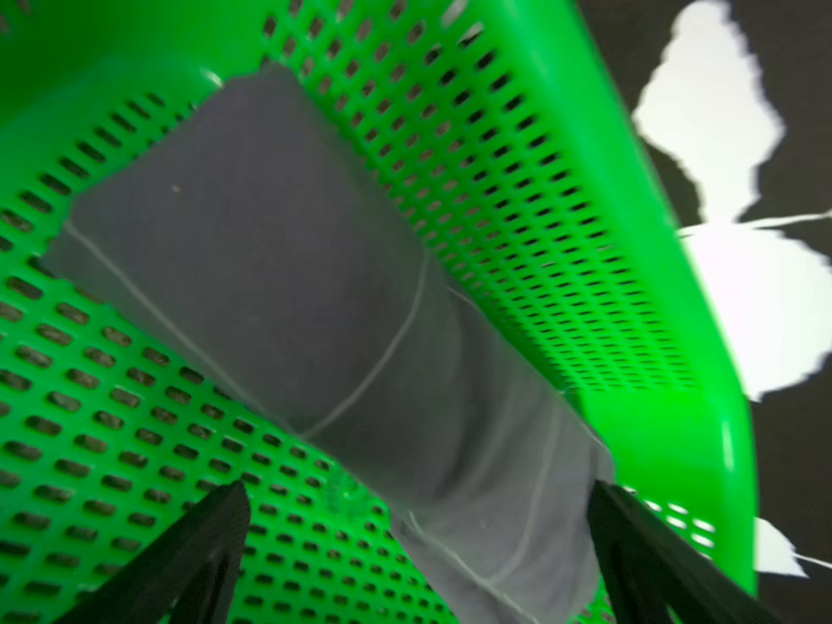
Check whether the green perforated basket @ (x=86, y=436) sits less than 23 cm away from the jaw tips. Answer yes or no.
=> Yes.
